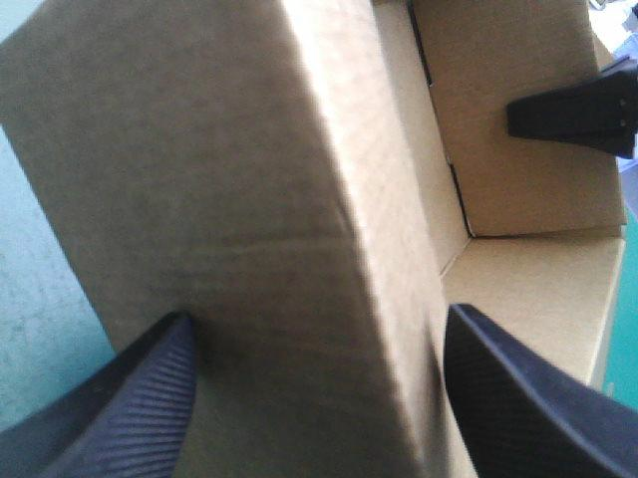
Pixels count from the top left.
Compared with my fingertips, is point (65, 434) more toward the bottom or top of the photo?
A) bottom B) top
A
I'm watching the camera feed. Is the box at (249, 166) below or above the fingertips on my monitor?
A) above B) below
A
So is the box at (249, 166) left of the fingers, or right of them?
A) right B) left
B
